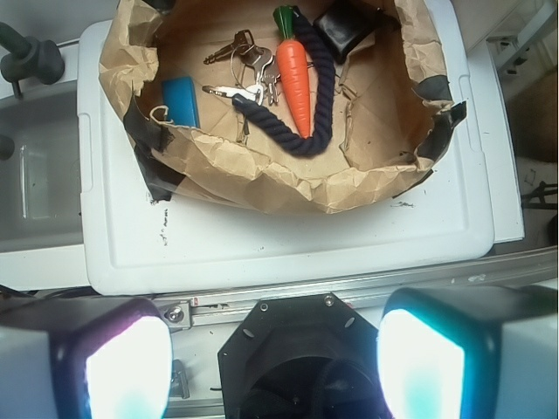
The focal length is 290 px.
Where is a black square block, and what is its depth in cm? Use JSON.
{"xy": [346, 30], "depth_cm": 26.7}
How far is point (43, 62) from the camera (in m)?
0.279
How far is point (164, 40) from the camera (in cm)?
29.3
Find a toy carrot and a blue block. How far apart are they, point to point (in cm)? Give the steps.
Toy carrot: at (296, 76), depth ~ 26.8 cm
Blue block: at (182, 102), depth ~ 27.8 cm
Difference in the image plane ~ 11.3 cm
Depth difference = 27.8 - 26.8 = 1.0 cm
Total distance = sqrt(difference in the image plane**2 + depth difference**2) = sqrt(11.3**2 + 1.0**2) = 11.3 cm
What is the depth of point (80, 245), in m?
0.291
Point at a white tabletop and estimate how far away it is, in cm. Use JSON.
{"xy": [288, 240], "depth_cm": 28.6}
